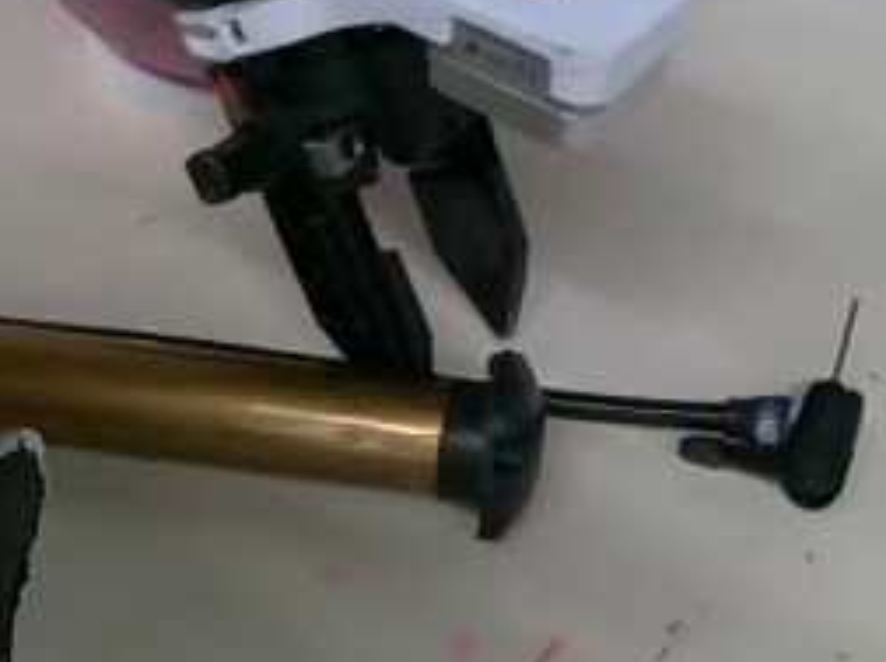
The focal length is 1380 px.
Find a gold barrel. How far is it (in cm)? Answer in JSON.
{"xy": [106, 394], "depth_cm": 33.5}
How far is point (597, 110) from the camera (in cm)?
27.5
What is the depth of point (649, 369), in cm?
37.7
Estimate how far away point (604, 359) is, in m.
0.379
